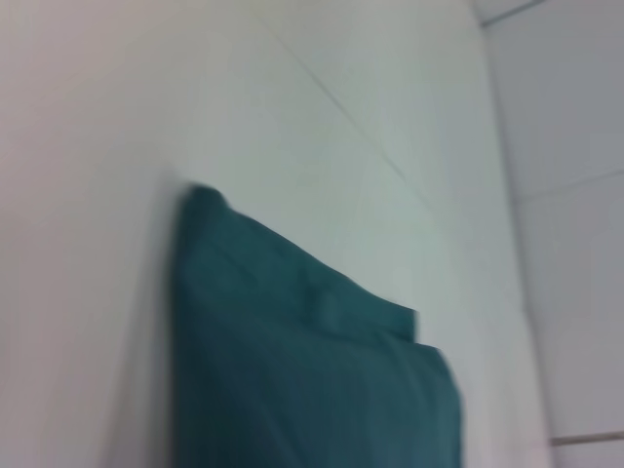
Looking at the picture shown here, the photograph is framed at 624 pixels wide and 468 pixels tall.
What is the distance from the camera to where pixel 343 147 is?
1.505 ft

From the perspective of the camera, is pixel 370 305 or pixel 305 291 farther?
pixel 370 305

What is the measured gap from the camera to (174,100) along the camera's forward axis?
0.947ft

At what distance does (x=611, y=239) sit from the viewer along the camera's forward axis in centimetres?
85.1

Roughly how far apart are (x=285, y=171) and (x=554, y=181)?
2.274ft

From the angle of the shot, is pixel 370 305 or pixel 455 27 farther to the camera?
pixel 455 27

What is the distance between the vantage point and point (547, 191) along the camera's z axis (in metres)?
0.93

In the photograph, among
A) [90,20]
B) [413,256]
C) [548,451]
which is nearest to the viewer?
[90,20]

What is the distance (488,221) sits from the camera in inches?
33.86

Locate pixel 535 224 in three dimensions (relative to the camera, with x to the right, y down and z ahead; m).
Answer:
(0.357, -0.020, 0.927)

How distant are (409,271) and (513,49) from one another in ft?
2.31

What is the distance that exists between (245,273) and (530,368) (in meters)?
0.68

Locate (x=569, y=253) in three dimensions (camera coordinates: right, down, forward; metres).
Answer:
(0.388, 0.024, 0.881)

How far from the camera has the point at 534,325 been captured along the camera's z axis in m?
0.88

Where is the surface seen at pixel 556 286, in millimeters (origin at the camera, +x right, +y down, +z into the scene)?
(366, 71, 876)

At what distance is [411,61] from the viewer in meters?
0.71

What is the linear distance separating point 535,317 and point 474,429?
1.192 ft

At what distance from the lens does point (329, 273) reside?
37.0cm

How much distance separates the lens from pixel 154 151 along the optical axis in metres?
0.27

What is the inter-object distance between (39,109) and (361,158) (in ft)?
1.00

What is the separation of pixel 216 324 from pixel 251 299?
0.04 metres

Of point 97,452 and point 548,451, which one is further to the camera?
point 548,451

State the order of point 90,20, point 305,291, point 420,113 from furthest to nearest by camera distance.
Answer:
point 420,113, point 305,291, point 90,20
